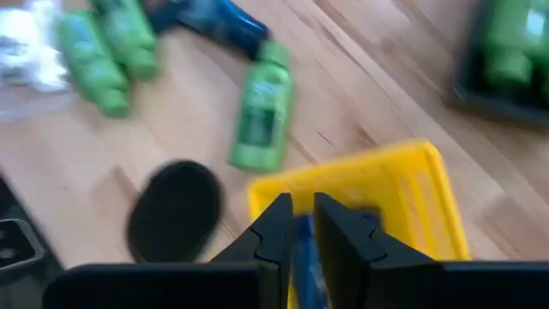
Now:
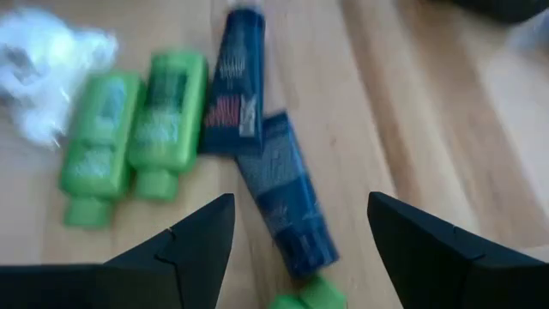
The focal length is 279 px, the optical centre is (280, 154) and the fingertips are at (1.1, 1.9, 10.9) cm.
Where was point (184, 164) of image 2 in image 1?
[149, 41]
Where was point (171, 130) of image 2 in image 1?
[127, 22]
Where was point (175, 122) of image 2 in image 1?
[126, 16]
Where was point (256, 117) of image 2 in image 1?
out of view
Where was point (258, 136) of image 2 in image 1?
out of view
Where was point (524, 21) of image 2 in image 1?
out of view
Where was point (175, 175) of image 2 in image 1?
[149, 50]
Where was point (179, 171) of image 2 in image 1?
[150, 47]
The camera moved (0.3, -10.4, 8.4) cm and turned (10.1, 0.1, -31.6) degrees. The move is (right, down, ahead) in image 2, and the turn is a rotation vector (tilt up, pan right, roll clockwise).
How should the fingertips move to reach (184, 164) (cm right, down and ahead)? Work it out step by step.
Match in image 1: (149, 41)
Lens distortion: small
Corrected for the turn = (149, 41) rotated by (-10.1, -0.1, 31.6) degrees = (218, 45)
Parallax in y = 45 - 164 = -119 px
Pixels from centre = 45 - 154 = -109 px
Depth = (focal length * move down - pixels from centre * move ahead) / parallax = (279 * (-10.4) - (-109) * 8.4) / (-119) = (-2901.6 - (-915.6)) / (-119) = -1986 / (-119) = 16.7 cm
Right of the camera = (x - centre x) * depth / focal length = (184 - 280) * 16.7 / 279 = -5.7 cm
Down from the camera = (y - centre y) * depth / focal length = (164 - 154) * 16.7 / 279 = 0.6 cm
Offset = (right, down, depth) - fingertips = (-5.7, 0.6, 16.7) - (1.1, 1.9, 10.9) = (-6.8, -1.3, 5.8) cm
If I closed now, would that point be between the fingertips? no
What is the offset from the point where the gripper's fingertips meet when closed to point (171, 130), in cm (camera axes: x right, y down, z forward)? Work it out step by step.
Match in image 1: (127, 22)
Lens distortion: small
Corrected for the turn = (127, 22) rotated by (-10.1, -0.1, 31.6) degrees = (211, 22)
Parallax in y = 22 - 130 = -108 px
Pixels from centre = 22 - 154 = -132 px
Depth = (focal length * move down - pixels from centre * move ahead) / parallax = (279 * (-10.4) - (-132) * 8.4) / (-108) = (-2901.6 - (-1108.8)) / (-108) = -1792.8 / (-108) = 16.6 cm
Right of the camera = (x - centre x) * depth / focal length = (171 - 280) * 16.6 / 279 = -6.5 cm
Down from the camera = (y - centre y) * depth / focal length = (130 - 154) * 16.6 / 279 = -1.4 cm
Offset = (right, down, depth) - fingertips = (-6.5, -1.4, 16.6) - (1.1, 1.9, 10.9) = (-7.6, -3.3, 5.7) cm
If I closed now, would that point be between the fingertips? no
